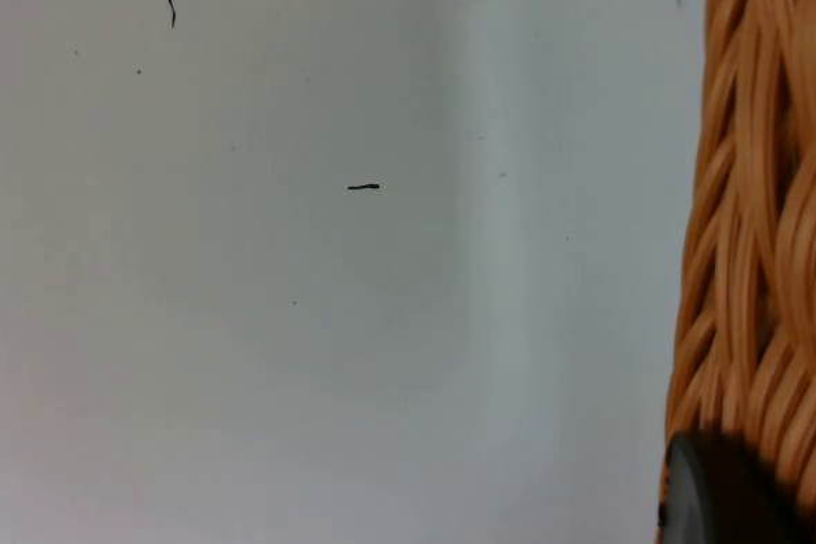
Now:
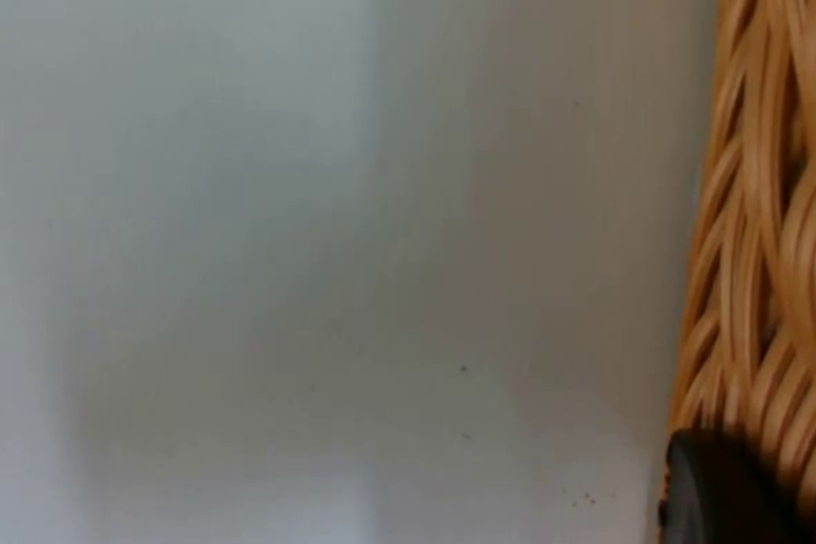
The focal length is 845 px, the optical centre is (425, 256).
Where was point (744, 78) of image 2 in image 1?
moved
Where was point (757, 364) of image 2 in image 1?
moved
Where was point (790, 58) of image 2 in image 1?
moved
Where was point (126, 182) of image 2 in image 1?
out of view
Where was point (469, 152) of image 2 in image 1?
out of view
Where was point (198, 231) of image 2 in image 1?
out of view
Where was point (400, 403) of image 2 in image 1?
out of view
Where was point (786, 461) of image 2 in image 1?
moved
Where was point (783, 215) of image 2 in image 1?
moved
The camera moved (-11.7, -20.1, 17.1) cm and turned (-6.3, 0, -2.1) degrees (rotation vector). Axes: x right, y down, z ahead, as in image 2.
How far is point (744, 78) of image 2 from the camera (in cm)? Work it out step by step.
Match in image 1: it moved, so can't triangulate
Depth by eye ≈ 11.0 cm
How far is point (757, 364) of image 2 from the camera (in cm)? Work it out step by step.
Match in image 1: it moved, so can't triangulate
Depth by eye ≈ 10.9 cm
